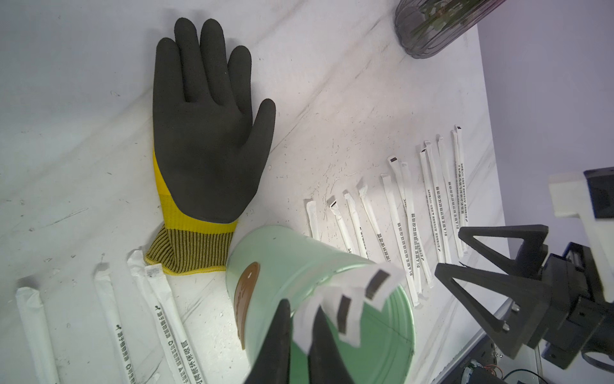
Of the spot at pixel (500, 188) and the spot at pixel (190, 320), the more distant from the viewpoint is the spot at pixel (500, 188).
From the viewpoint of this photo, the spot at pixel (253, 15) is 25.7 centimeters away.
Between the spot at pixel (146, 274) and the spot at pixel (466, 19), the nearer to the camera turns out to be the spot at pixel (146, 274).
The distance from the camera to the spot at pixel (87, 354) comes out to 19.2 centimeters.
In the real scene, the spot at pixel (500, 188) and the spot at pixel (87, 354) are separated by 77.9 centimeters, point to point.
